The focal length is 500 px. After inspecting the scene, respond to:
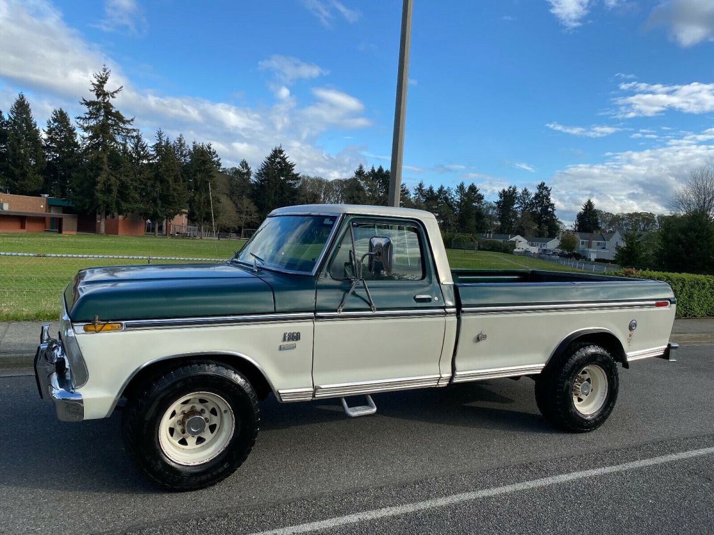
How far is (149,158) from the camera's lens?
233 ft

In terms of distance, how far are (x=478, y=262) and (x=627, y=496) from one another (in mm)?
31983

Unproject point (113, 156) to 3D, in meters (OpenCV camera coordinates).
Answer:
(-30.61, -13.97, 63.06)

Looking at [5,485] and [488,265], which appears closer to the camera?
[5,485]

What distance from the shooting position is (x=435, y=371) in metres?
4.27

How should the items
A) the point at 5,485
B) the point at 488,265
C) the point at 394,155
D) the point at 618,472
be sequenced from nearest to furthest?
the point at 5,485
the point at 618,472
the point at 394,155
the point at 488,265

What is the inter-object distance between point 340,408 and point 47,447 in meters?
2.62

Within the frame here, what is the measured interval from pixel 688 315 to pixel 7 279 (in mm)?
17246

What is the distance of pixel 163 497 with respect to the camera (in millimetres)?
3393

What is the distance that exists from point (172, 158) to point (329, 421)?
71.7m

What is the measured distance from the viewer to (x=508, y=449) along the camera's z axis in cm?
445

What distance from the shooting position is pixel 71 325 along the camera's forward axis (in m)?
3.16

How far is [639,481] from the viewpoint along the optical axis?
393cm

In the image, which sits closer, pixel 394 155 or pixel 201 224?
pixel 394 155

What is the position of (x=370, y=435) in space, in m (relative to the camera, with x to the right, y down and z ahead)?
(0.12, 1.55, 4.62)

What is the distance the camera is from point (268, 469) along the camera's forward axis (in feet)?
12.7

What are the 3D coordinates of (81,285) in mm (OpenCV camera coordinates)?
(-2016, 128, 3660)

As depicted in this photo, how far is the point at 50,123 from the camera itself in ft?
255

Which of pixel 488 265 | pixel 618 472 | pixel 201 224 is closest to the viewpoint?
pixel 618 472

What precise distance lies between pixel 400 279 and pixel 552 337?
1.70 metres

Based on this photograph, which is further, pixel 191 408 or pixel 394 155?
pixel 394 155

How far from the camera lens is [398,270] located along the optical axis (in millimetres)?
4195

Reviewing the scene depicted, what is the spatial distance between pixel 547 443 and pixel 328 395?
2.20m
